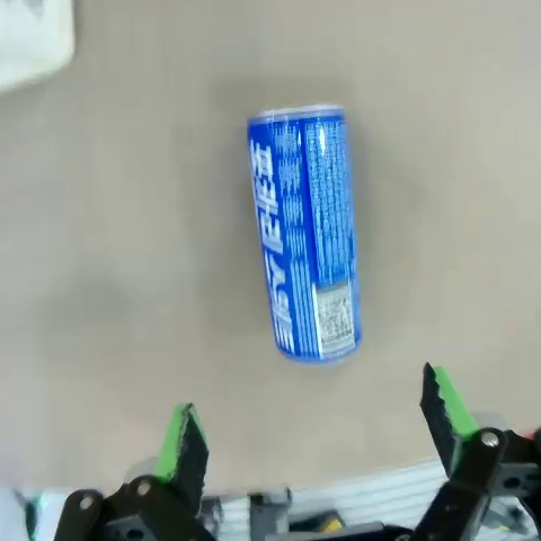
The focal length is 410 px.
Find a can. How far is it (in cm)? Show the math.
Pixel: (306, 233)
Edge pixels: (293, 108), (323, 361)
Apparent size = √((323 − 293)² + (361 − 108)²) = 255 px
True size ≈ 13.3 cm
Depth = focal length × true size / apparent size = 410 × 13.3 / 255 = 21.4 cm
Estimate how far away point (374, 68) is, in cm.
21.5
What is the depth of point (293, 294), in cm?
21.1
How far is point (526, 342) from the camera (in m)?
0.291
